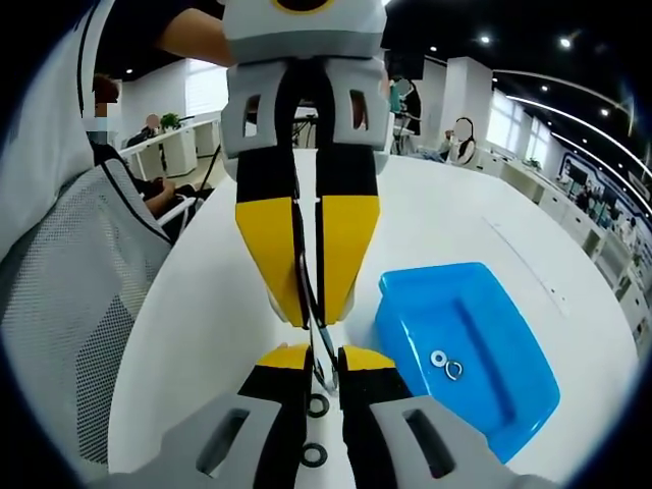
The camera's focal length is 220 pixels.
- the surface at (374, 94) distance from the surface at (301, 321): 102 mm
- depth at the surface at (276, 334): 168 mm
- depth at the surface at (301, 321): 74 mm
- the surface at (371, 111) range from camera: 77 mm
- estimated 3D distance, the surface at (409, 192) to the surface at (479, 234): 182 mm
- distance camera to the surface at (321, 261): 74 mm
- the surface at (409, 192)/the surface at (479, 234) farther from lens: the surface at (409, 192)
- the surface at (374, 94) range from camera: 79 mm
